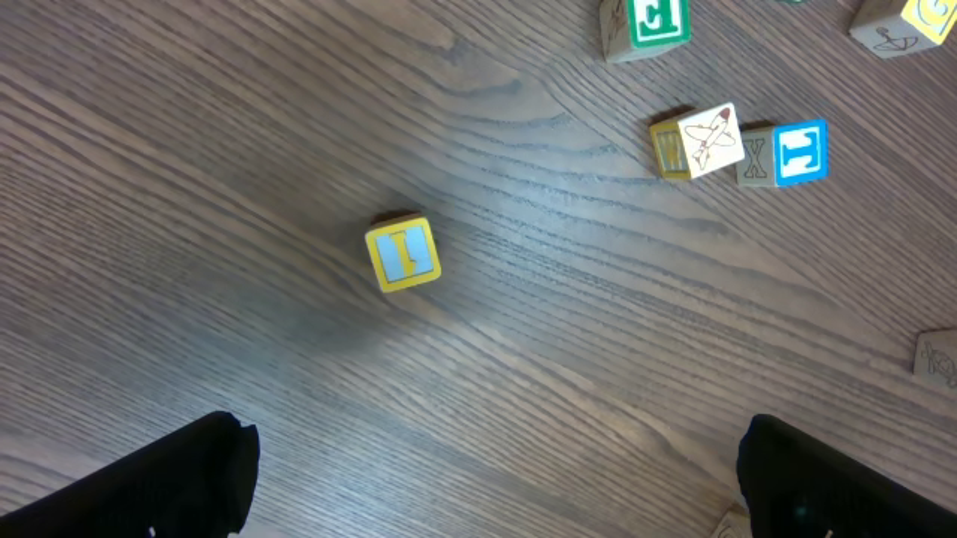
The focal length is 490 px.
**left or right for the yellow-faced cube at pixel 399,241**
left

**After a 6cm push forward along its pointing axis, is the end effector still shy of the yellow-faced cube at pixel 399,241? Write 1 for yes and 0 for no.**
1

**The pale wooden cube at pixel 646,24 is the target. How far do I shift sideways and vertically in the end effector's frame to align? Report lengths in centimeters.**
right: 7.7, then up: 7.6

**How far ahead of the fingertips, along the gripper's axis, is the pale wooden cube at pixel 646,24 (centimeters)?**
17.9

